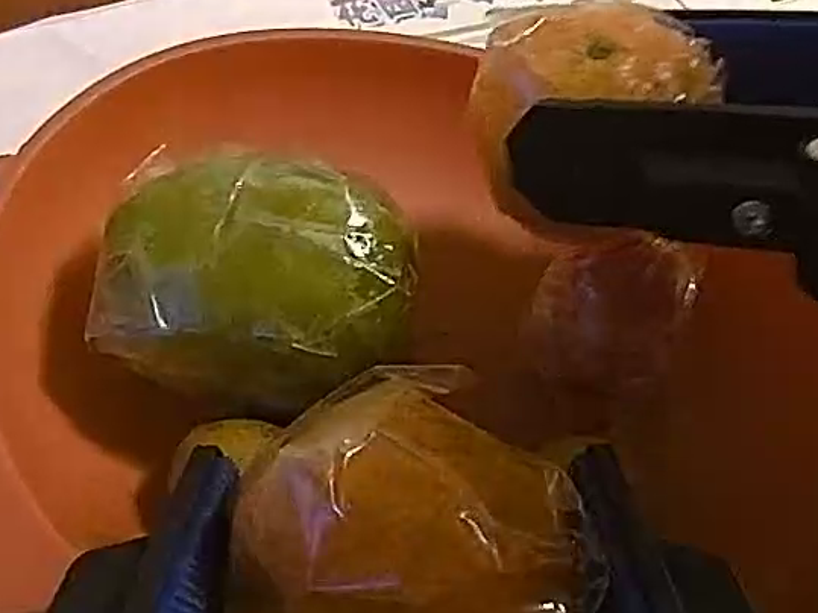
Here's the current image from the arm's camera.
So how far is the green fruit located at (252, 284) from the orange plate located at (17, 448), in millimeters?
About 44 mm, straight-line.
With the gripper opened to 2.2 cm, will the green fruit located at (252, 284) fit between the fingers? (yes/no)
No
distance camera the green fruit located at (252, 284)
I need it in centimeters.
The green fruit located at (252, 284) sits about 13.7 cm away.
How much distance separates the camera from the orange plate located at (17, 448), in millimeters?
Maybe 130 mm.
